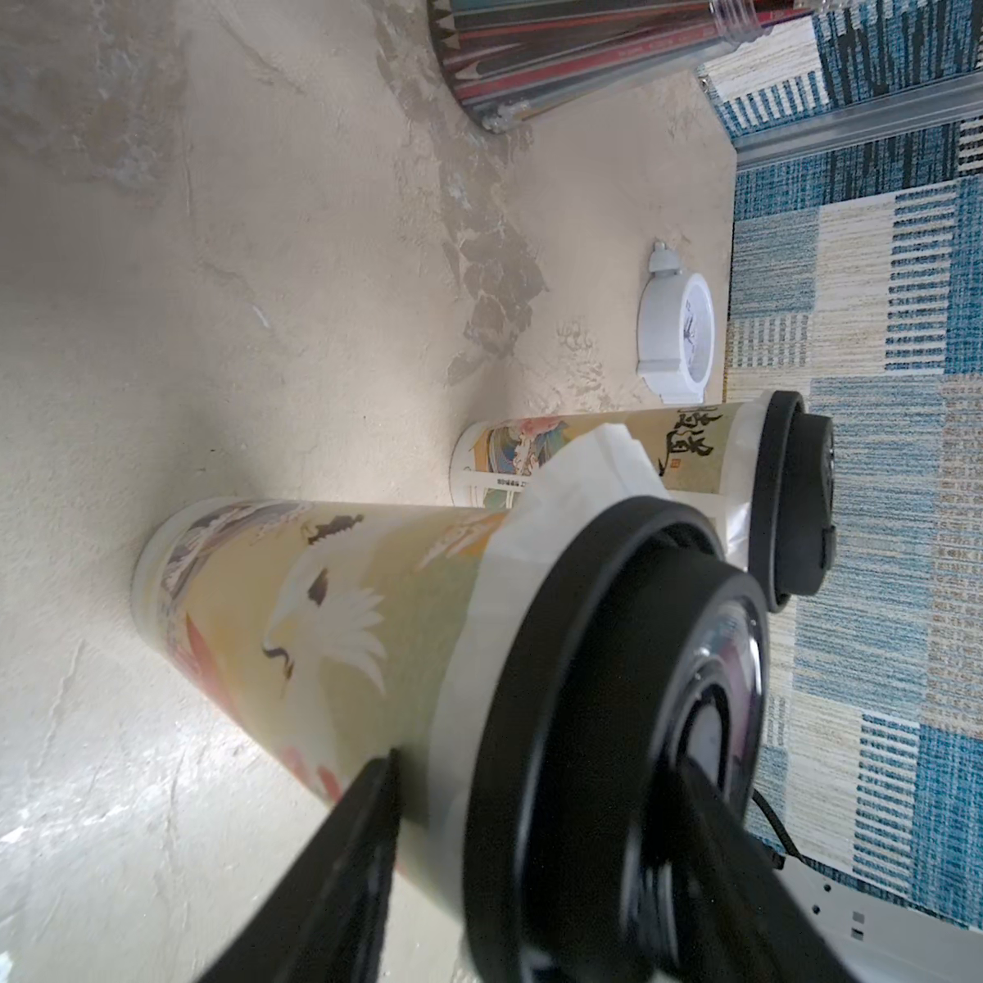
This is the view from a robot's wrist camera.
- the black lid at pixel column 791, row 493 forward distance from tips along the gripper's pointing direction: 0.14 m.
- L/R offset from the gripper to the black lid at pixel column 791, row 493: 0.11 m to the right.
